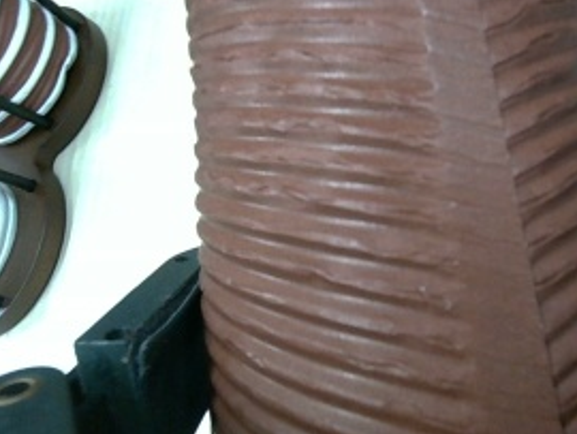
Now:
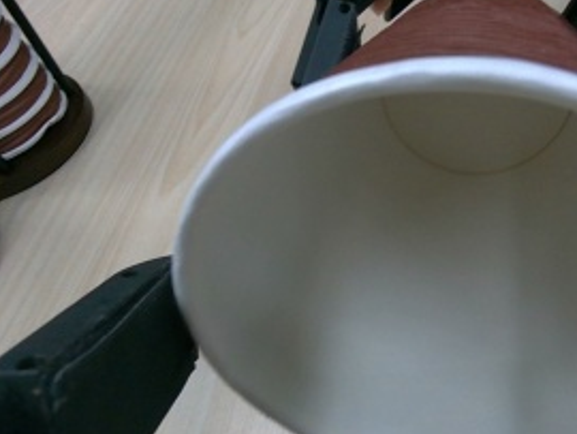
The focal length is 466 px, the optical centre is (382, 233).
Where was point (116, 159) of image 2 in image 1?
[139, 86]
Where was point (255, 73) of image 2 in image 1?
out of view
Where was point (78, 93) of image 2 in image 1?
[82, 22]
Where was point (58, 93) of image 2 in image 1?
[63, 29]
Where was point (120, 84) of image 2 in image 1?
[122, 0]
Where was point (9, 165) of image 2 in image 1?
[48, 120]
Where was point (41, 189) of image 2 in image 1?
[85, 135]
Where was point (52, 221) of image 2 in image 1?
[102, 165]
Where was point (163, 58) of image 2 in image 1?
out of view
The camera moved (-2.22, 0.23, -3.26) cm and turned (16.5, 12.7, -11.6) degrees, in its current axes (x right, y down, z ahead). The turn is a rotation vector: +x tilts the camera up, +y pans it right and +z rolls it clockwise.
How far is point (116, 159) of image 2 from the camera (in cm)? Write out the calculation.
Match in image 1: (139, 86)
Lens distortion: small
Corrected for the turn = (139, 86) rotated by (-16.5, -12.7, 11.6) degrees = (37, 154)
Disparity in x = 37 - 116 = -79 px
Pixels from centre = 37 - 382 = -345 px
Depth = (focal length · move right - pixels from centre · move ahead) / disparity = (466 · (-2.22) - (-345) · (-3.26)) / (-79) = (-1034.52 - 1124.7) / (-79) = -2159.22 / (-79) = 27.3 cm
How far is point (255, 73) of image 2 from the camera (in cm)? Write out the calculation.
Match in image 1: out of view, so can't triangulate
Depth ≈ 30.8 cm
